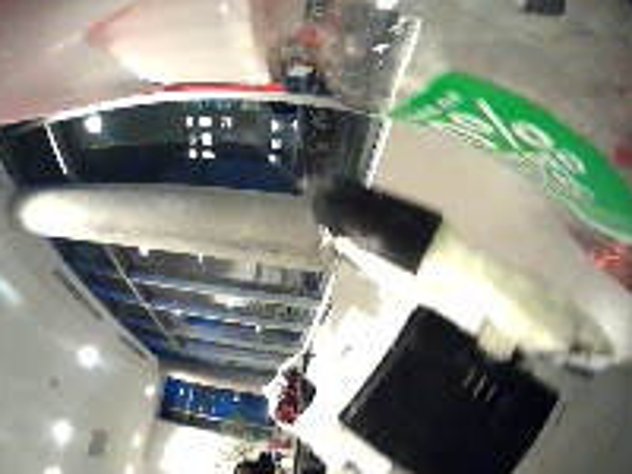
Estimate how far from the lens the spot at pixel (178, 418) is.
4.78 meters
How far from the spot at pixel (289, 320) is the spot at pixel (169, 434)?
4.83 meters
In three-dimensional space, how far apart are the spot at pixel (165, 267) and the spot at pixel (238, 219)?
2.44 meters
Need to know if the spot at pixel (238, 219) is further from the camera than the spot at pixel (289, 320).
no
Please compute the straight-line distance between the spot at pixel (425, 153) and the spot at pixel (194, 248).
1.82 meters
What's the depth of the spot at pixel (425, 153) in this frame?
0.44 meters
